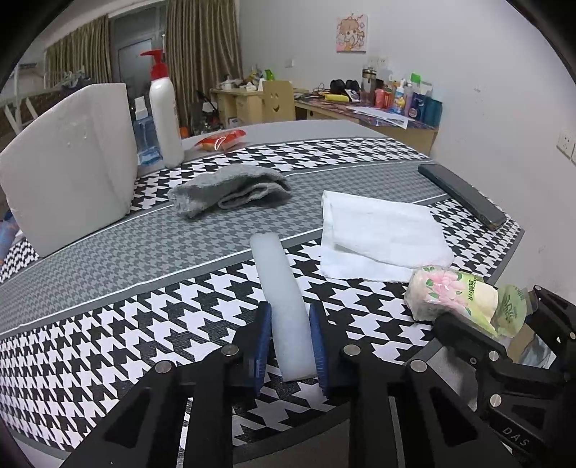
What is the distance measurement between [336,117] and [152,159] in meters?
0.645

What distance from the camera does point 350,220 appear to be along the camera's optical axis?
0.169 m

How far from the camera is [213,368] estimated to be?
2.70 inches

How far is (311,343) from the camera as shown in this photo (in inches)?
4.04

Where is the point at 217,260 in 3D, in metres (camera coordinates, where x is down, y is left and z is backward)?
(0.008, 0.055, -0.163)

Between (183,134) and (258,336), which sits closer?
(258,336)

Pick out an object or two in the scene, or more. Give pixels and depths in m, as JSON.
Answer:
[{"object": "red snack packet", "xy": [221, 139], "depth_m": 0.318}, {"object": "crumpled grey cloth", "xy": [230, 191], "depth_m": 0.201}, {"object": "blue bottle", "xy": [146, 140], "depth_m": 0.295}, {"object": "houndstooth table mat", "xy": [144, 324], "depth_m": 0.120}, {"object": "white pump bottle", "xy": [166, 112], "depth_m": 0.233}, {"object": "white foam strip", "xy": [279, 288], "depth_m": 0.136}]

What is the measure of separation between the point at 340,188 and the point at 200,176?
156mm

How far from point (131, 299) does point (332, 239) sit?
0.161 metres

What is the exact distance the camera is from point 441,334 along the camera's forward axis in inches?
4.32

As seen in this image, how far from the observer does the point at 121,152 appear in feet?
0.658

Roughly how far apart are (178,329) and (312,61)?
206.5 centimetres

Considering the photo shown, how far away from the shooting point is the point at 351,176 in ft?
0.887

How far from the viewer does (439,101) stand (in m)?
0.710

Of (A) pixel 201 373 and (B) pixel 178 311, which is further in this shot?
(B) pixel 178 311

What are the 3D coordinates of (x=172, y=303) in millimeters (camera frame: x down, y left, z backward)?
(36, 81, -134)

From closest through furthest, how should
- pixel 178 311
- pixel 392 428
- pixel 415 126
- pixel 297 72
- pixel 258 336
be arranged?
pixel 392 428 → pixel 258 336 → pixel 178 311 → pixel 415 126 → pixel 297 72

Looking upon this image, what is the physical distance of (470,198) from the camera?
23.6 centimetres
